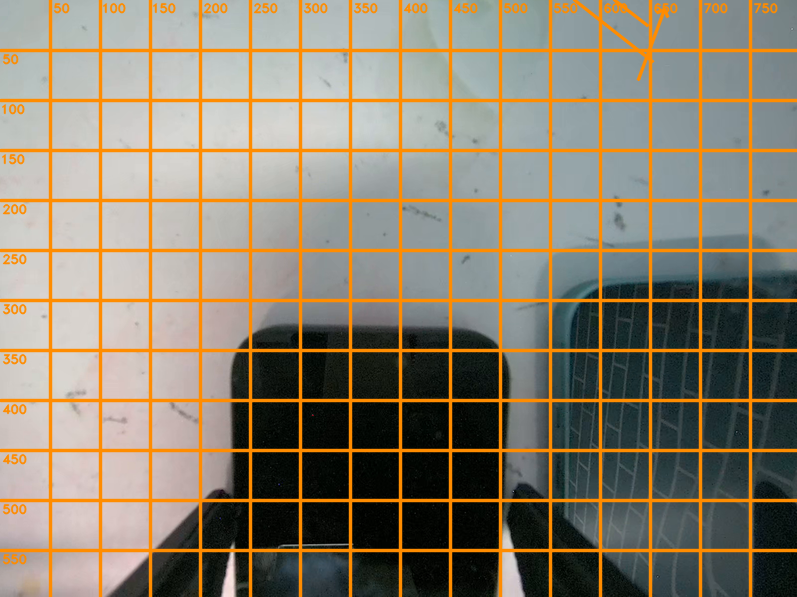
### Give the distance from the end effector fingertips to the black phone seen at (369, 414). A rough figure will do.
around 1 inch

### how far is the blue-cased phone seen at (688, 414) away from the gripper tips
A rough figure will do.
around 4 inches

